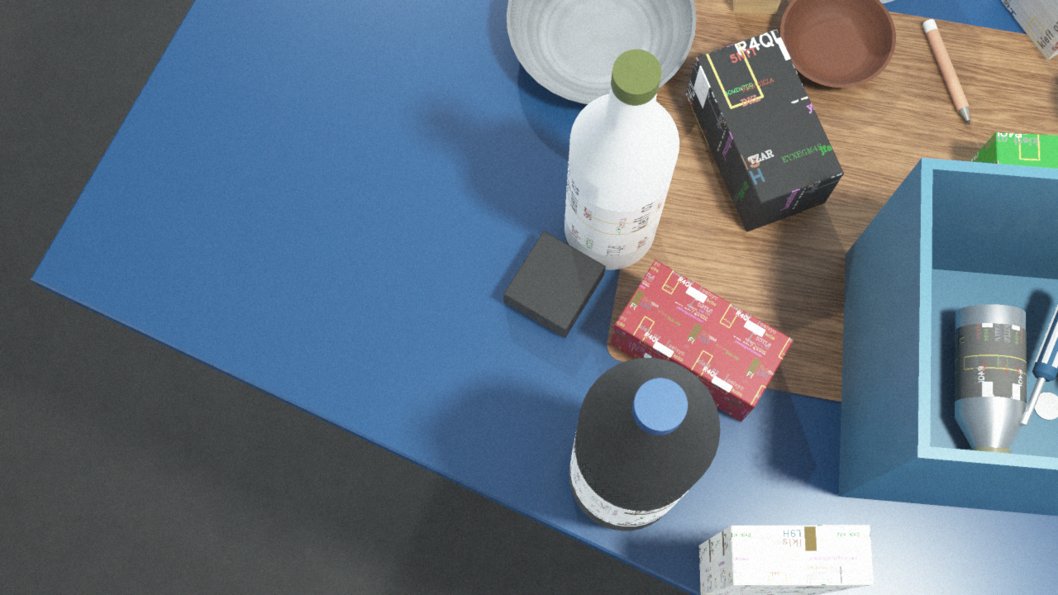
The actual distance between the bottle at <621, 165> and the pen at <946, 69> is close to 0.391 m.
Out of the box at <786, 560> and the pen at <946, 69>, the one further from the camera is the pen.
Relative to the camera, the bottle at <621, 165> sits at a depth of 0.871 m.
